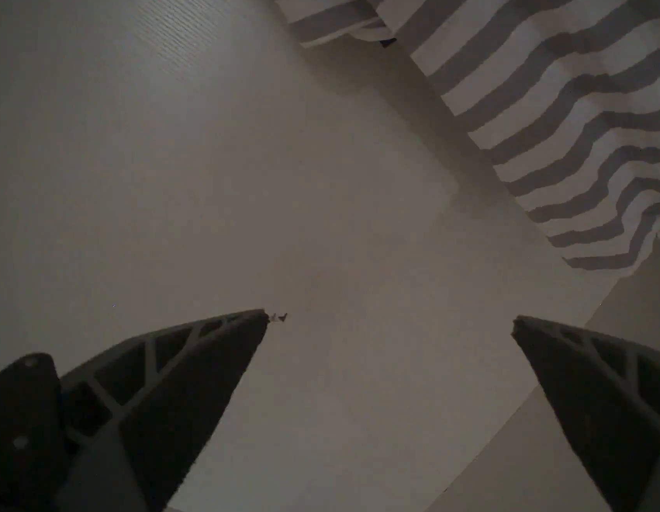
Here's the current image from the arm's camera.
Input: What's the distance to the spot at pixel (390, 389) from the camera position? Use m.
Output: 0.405 m
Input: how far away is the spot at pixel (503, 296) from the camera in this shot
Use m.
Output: 0.393 m
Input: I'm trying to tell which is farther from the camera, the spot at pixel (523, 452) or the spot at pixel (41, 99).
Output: the spot at pixel (523, 452)
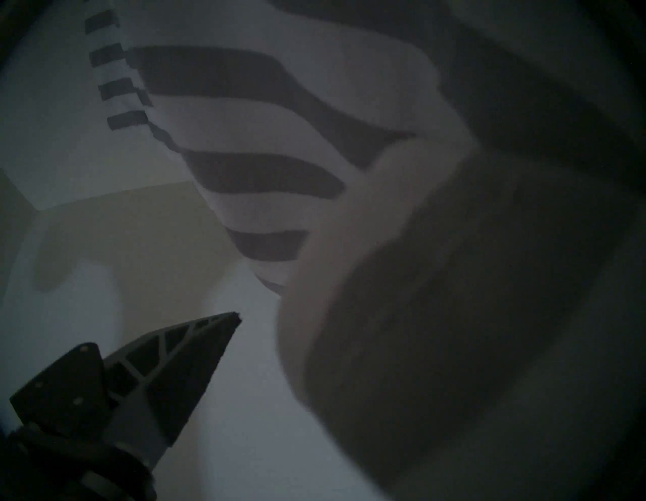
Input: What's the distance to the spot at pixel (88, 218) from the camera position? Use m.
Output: 0.395 m
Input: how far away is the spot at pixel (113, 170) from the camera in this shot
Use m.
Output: 0.386 m
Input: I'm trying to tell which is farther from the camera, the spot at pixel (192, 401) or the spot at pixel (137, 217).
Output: the spot at pixel (137, 217)
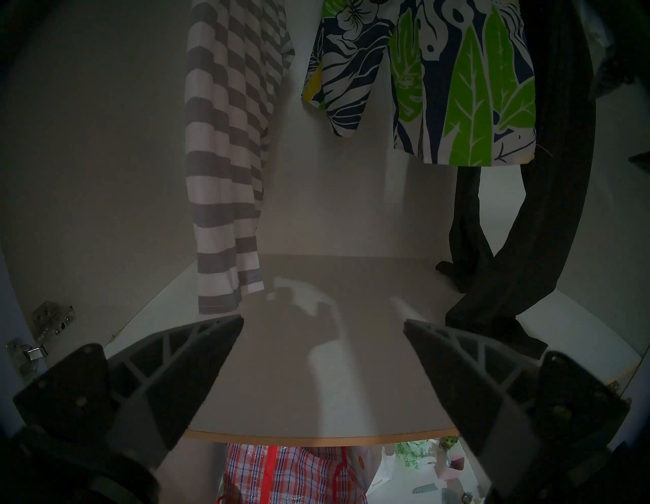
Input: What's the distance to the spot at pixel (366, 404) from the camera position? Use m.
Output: 0.273 m
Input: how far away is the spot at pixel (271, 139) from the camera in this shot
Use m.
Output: 0.609 m
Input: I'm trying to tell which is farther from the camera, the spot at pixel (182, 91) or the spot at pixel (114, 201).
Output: the spot at pixel (182, 91)
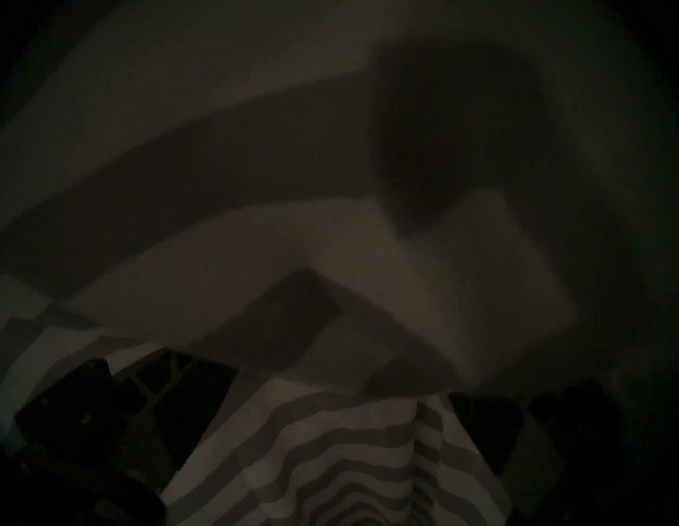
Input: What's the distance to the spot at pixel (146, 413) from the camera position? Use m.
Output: 0.054 m
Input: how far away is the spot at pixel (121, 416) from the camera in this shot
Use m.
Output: 0.048 m
